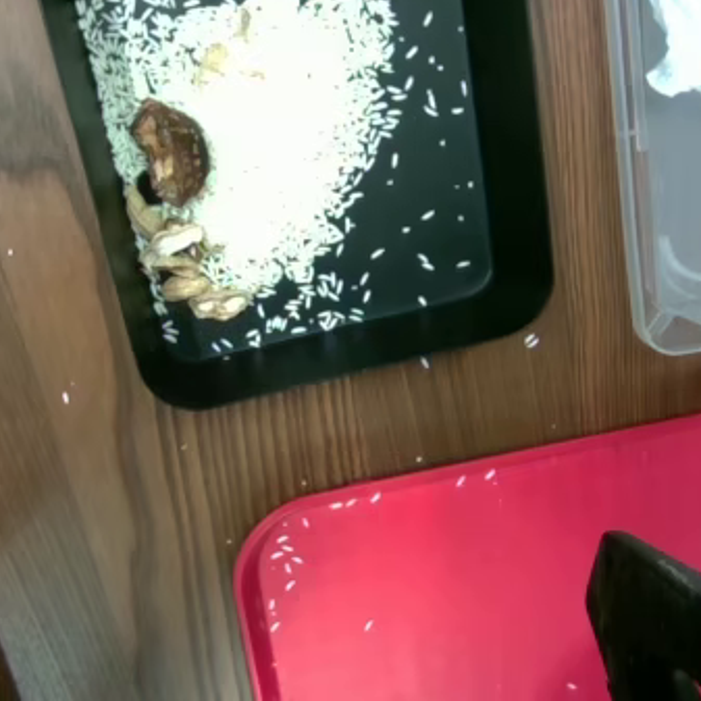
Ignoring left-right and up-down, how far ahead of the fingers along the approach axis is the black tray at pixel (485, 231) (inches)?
9.9 inches.

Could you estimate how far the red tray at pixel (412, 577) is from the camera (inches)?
15.0 inches.

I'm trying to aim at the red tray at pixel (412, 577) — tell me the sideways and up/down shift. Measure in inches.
Right: 3.2 inches / down: 8.7 inches.

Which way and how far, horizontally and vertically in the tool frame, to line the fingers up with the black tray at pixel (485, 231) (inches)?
Right: 4.3 inches / down: 1.3 inches.

